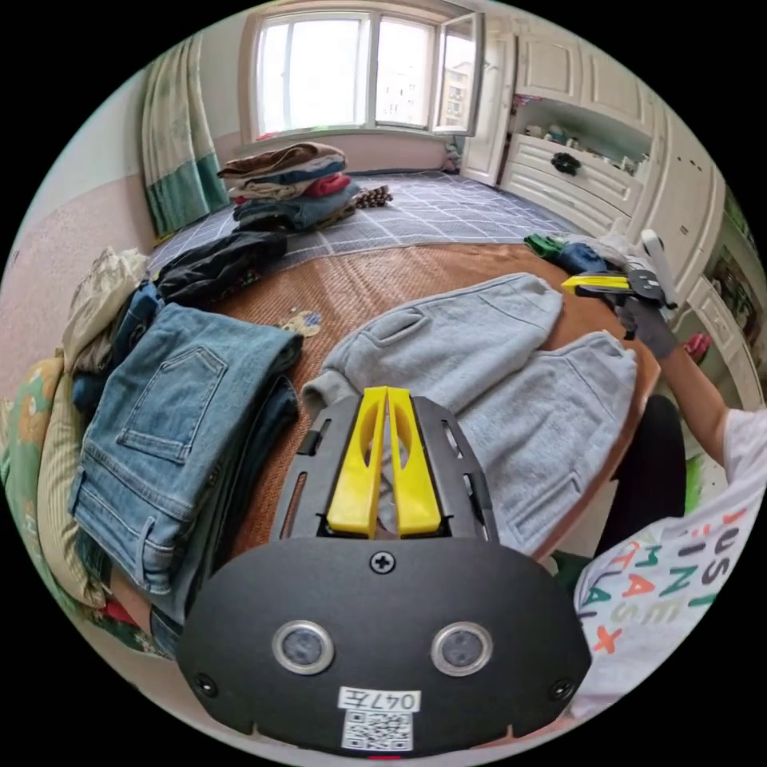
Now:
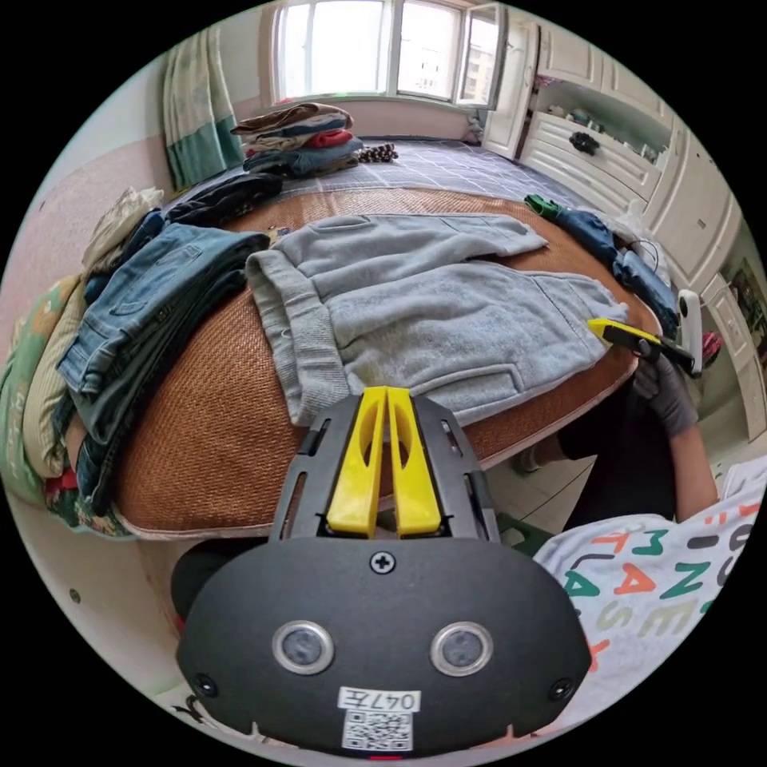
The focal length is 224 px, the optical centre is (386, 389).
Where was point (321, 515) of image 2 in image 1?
on the gripper
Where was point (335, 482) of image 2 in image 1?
on the gripper
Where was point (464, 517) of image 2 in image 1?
on the gripper
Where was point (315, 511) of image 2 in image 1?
on the gripper
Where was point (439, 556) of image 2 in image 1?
on the gripper
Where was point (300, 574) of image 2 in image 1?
on the gripper
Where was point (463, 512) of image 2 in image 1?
on the gripper
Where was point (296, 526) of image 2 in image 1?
on the gripper
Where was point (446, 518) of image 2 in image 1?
on the gripper
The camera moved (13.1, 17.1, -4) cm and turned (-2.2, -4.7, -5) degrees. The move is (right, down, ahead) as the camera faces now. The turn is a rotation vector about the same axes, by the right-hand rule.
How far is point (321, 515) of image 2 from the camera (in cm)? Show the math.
In image 1: it moves with the camera, so can't triangulate
Estimated depth ≈ 6.3 cm
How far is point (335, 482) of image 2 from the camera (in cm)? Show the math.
In image 1: it moves with the camera, so can't triangulate
Estimated depth ≈ 7.3 cm
